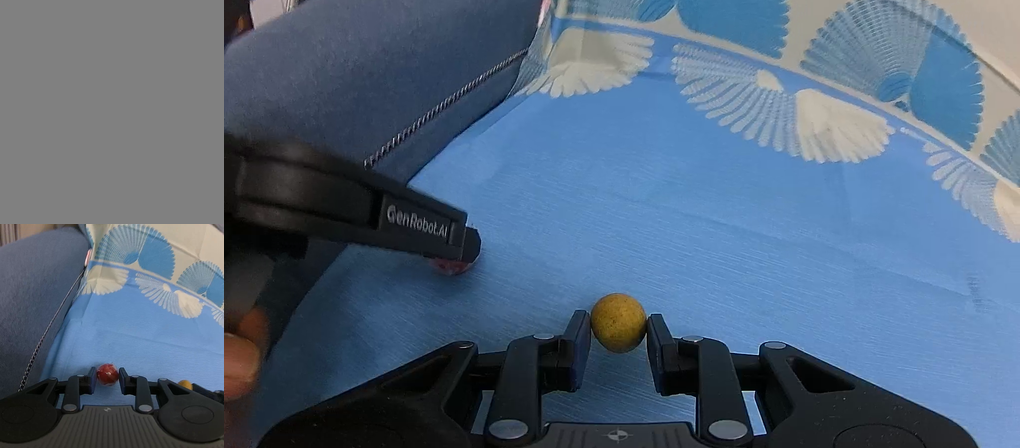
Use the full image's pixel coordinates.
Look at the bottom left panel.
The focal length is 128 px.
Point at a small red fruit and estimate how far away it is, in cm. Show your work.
Location: (107, 375)
Endpoints: (106, 363), (109, 384)
Apparent size = √((109 - 106)² + (384 - 363)²) = 21 px
Real size ≈ 2.5 cm
Distance = focal length × real size / apparent size = 128 × 2.5 / 21 = 15.2 cm
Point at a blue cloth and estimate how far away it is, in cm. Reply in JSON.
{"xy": [146, 336], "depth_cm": 26.4}
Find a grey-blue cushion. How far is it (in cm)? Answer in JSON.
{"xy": [17, 301], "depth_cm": 10.9}
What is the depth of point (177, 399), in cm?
6.2
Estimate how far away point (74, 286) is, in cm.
28.5
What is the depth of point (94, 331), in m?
0.25
